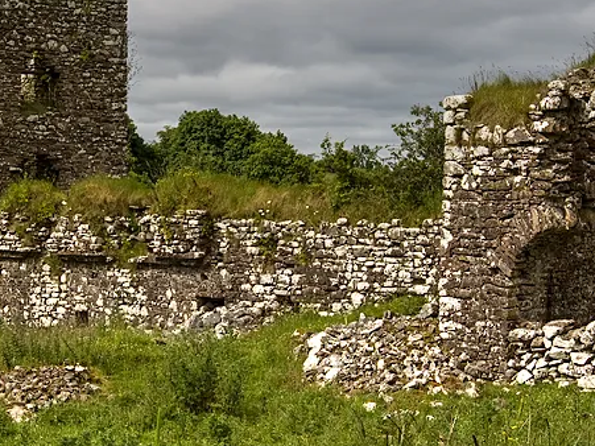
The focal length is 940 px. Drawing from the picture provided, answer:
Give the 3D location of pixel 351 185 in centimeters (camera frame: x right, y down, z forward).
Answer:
(99, -71, 1789)

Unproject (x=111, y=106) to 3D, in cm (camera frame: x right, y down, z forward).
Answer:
(-468, -294, 2335)

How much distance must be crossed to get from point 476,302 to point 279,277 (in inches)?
181

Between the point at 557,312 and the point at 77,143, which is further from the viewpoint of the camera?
the point at 77,143

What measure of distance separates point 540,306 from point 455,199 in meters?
1.90

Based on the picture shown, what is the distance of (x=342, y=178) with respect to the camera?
17820mm

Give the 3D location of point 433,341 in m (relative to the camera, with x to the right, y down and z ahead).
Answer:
(1.94, 1.70, 13.94)

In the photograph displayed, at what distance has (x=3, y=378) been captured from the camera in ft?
44.9

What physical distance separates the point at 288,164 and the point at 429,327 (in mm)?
27164

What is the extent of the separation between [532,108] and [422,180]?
1571cm

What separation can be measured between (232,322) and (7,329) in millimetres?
4948

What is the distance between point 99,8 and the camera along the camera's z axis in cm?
2309

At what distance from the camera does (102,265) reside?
1964 cm

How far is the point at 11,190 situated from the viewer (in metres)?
21.5

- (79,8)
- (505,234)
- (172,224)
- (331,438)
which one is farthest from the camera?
(79,8)

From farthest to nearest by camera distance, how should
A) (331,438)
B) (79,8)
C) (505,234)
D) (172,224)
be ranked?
1. (79,8)
2. (172,224)
3. (505,234)
4. (331,438)

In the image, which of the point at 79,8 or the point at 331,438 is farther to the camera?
the point at 79,8

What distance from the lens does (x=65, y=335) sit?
56.8ft

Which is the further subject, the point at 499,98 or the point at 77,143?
the point at 77,143

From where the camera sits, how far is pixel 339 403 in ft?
39.0

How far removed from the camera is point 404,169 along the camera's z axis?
30.3 meters

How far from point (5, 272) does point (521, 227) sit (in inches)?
490

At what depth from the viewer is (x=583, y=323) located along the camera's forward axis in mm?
14012
